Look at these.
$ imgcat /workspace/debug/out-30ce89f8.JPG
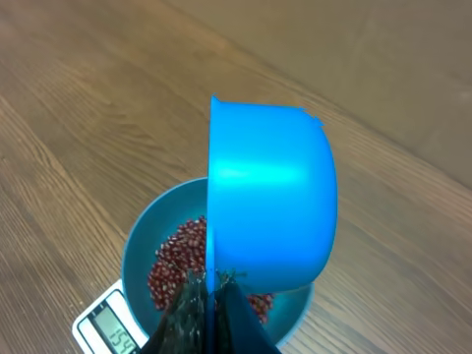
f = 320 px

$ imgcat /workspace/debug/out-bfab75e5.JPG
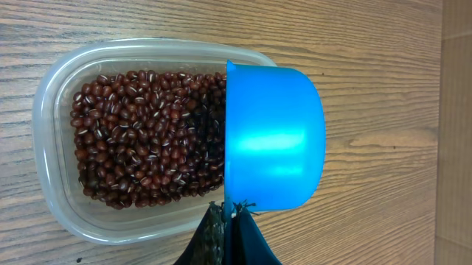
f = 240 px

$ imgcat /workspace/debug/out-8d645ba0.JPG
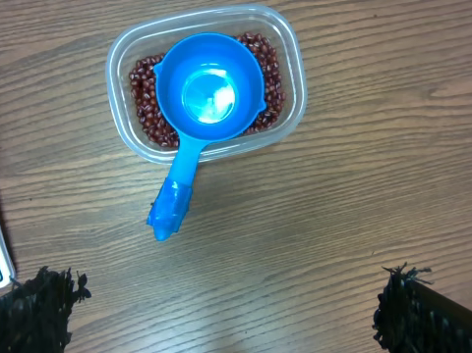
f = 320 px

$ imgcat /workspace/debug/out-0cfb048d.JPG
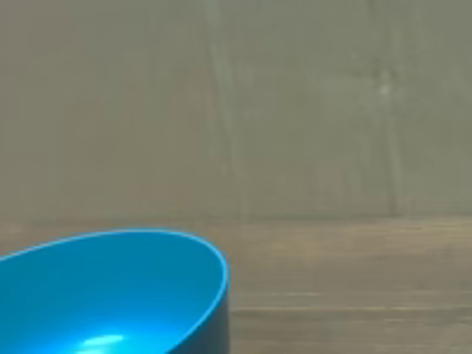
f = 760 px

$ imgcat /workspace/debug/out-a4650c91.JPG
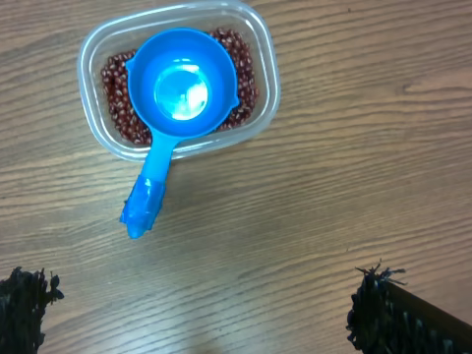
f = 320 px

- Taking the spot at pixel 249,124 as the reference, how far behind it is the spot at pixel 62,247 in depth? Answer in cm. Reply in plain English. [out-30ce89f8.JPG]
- About 26.2 centimeters further away.
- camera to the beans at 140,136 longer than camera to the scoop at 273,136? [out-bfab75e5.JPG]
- yes
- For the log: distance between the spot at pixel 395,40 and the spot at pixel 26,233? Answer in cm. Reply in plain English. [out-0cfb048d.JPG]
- ~40.3 centimeters
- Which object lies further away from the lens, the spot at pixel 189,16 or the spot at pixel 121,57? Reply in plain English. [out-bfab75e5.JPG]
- Farther: the spot at pixel 189,16
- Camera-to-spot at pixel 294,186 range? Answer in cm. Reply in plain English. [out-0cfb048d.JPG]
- I'd estimate 67.7 centimeters.
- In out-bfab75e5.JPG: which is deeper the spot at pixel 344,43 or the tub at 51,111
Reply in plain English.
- My answer is the spot at pixel 344,43.
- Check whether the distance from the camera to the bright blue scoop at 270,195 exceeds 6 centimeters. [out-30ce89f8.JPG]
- yes
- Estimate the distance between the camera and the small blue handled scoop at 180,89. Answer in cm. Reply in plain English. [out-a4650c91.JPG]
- Estimated at 29.0 centimeters.
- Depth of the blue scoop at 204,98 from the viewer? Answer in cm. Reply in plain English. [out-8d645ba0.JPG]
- About 29.8 centimeters.
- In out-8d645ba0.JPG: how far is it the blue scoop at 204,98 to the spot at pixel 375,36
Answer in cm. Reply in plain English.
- ~20.3 centimeters
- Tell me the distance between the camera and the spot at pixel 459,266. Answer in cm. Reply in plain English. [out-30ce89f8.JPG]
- Looks like 39.1 centimeters.
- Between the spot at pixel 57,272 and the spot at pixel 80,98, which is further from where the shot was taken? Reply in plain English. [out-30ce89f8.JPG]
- The spot at pixel 80,98, by depth.
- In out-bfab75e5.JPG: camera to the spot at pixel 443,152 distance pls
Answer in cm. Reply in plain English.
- Approximately 44.6 centimeters.
